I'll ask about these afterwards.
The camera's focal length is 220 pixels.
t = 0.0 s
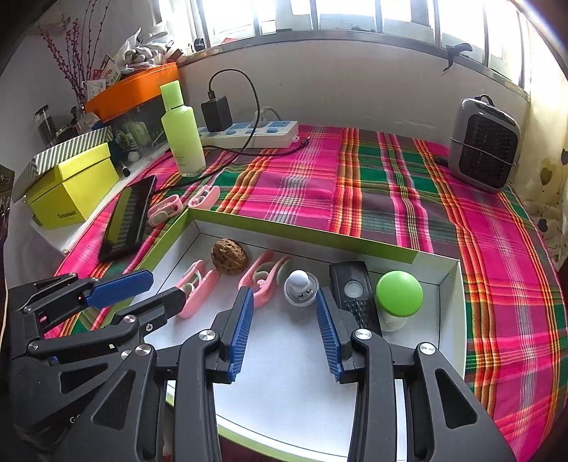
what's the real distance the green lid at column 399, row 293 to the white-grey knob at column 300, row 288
about 65mm

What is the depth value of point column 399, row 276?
about 127mm

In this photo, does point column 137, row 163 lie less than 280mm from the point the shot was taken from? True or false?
false

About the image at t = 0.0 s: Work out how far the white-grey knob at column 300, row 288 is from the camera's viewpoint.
about 141mm

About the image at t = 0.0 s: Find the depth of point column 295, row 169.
about 285mm

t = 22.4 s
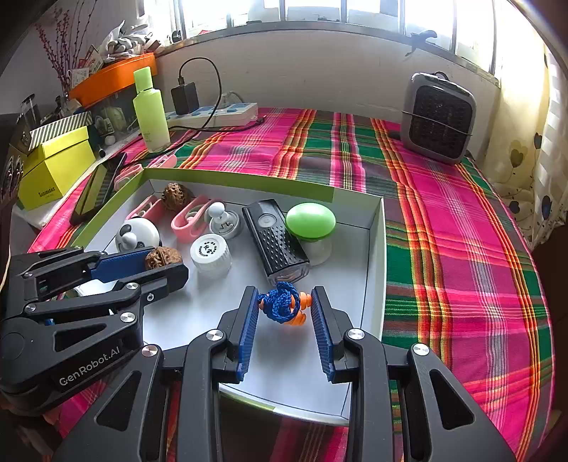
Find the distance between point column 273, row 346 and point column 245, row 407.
about 42mm

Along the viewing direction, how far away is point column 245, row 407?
about 92mm

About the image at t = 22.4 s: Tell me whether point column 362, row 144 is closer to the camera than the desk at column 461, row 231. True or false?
false

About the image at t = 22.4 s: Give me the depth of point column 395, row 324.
about 120mm

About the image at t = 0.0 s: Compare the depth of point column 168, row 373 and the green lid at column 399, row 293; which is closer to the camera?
point column 168, row 373

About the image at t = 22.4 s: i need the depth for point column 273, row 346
about 117mm

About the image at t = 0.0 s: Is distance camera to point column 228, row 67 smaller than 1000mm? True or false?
true

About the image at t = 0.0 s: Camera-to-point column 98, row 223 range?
about 272mm

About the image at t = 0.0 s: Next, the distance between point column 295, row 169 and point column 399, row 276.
about 206mm

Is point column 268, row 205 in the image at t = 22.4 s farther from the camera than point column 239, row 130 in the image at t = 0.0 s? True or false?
false

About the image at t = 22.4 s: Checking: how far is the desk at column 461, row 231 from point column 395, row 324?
about 136mm

